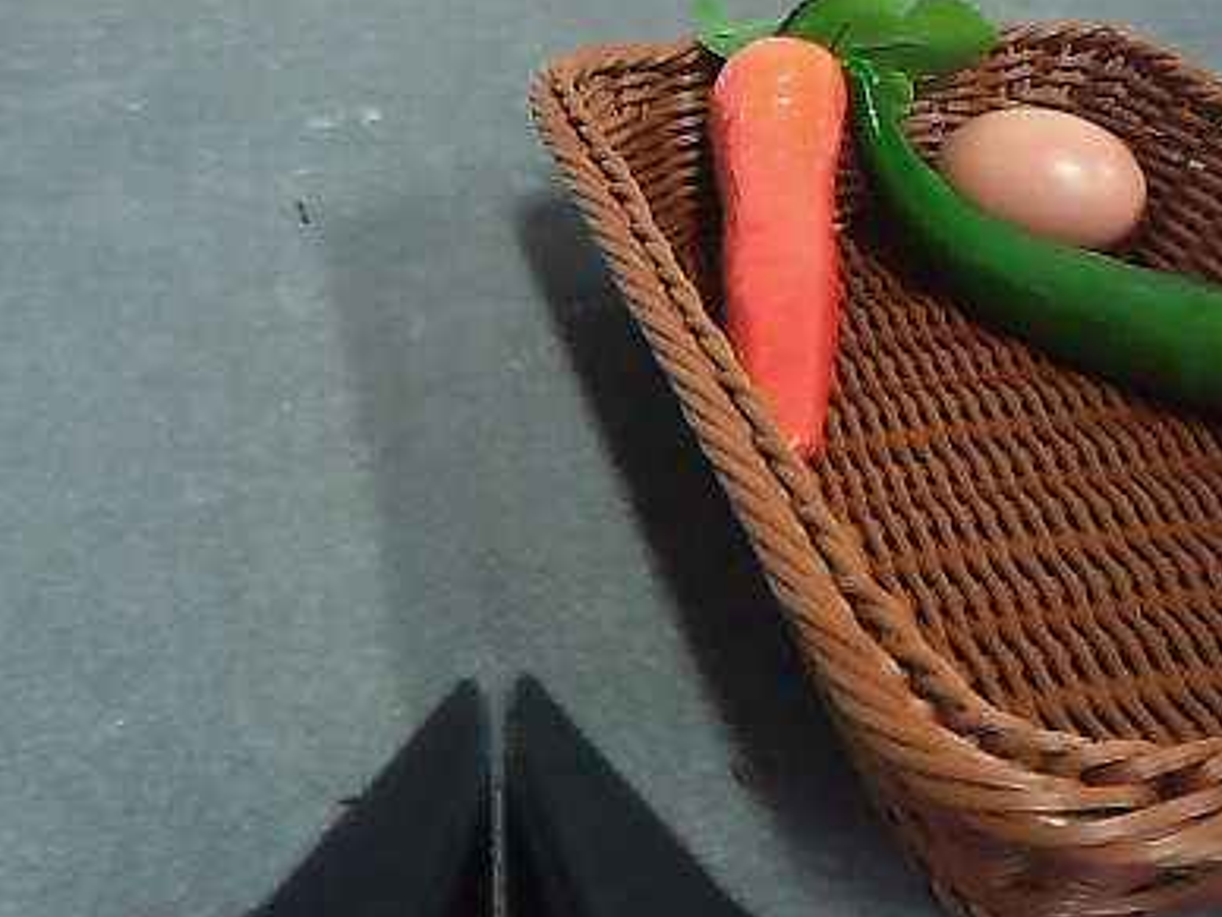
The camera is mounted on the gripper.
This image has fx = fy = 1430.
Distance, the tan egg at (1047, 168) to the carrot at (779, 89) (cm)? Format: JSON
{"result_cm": 8}
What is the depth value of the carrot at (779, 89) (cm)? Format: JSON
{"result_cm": 39}
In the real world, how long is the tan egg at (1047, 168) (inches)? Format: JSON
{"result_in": 2}
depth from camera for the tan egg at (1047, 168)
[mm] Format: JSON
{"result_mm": 404}
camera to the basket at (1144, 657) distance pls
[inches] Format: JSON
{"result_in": 11}
